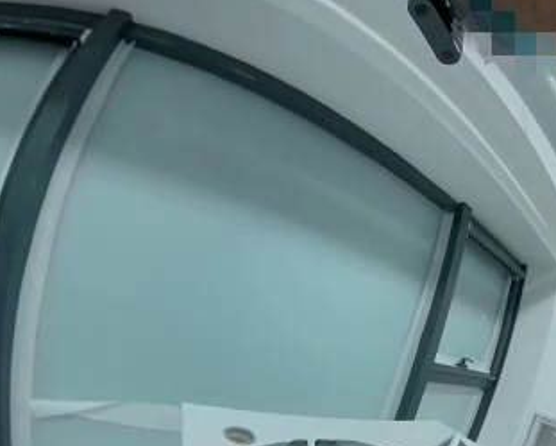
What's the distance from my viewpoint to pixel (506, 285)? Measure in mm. 1529
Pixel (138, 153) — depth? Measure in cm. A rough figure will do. 90
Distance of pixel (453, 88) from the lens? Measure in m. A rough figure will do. 0.96
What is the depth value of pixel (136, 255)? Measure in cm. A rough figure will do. 85
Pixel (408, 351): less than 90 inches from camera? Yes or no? yes
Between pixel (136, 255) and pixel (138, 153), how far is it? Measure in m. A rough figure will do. 0.34
